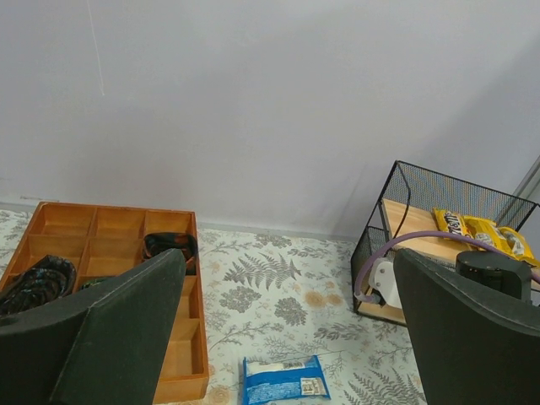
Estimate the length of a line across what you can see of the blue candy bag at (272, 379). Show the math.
Physical size ≈ 11.4 cm
Edges: (244, 381), (324, 378)
Apparent size = √((324 - 244)² + (381 - 378)²) = 80 px
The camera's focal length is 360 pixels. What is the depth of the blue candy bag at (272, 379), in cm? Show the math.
Distance from the camera = focal length × physical size / apparent size = 360 × 11.4 / 80 = 51.3 cm
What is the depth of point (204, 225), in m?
0.759
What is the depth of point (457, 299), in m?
0.094
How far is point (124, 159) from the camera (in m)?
0.662
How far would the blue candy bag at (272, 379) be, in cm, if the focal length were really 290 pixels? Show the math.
Distance from the camera = focal length × physical size / apparent size = 290 × 11.4 / 80 = 41.3 cm
